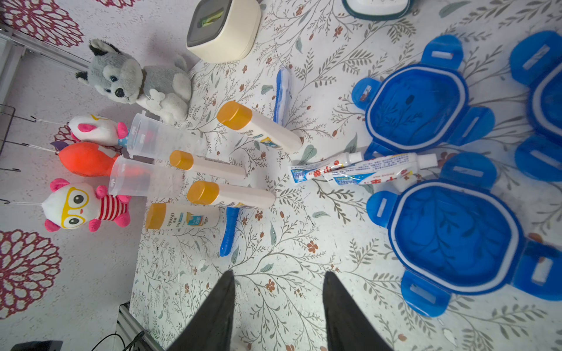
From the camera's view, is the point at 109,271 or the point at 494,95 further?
the point at 109,271

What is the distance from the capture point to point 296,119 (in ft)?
1.00

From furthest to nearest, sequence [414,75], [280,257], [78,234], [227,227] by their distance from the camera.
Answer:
[78,234] > [227,227] > [280,257] > [414,75]

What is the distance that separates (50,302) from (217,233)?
61.9 cm

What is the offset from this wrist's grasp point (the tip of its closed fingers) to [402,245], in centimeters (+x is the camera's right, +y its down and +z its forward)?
(11.7, 1.5, 9.1)

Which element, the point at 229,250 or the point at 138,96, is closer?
the point at 229,250

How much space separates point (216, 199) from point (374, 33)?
0.27 meters

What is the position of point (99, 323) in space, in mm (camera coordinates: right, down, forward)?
(-584, 464, 640)

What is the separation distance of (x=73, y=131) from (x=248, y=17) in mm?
624

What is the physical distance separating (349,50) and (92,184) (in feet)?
2.60

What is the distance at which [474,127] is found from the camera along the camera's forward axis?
0.16 metres

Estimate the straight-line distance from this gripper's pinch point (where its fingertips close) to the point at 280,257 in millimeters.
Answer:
195

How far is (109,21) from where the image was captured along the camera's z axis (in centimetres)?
52.7

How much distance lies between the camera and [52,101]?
60.8cm

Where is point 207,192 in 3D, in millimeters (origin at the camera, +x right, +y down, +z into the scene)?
(-80, 22, 219)

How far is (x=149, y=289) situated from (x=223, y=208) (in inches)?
15.02

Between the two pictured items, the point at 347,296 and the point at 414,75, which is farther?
the point at 414,75

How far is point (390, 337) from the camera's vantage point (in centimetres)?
18.4

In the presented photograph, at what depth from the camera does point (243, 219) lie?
34.3 cm

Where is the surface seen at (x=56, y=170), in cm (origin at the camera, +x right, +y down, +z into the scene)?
(-65.7, -0.3, 57.7)

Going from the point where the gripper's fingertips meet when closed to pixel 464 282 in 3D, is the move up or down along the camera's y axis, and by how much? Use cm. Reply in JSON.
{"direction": "down", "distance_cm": 3.1}

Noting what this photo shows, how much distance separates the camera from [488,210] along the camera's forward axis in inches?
6.05

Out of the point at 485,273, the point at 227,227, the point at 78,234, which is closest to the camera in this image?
the point at 485,273

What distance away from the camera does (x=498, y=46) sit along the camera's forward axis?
170 millimetres

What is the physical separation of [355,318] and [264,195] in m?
0.22

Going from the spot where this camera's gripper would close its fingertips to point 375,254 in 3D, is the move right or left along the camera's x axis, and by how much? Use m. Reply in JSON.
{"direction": "right", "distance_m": 0.100}

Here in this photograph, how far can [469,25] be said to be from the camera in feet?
0.61
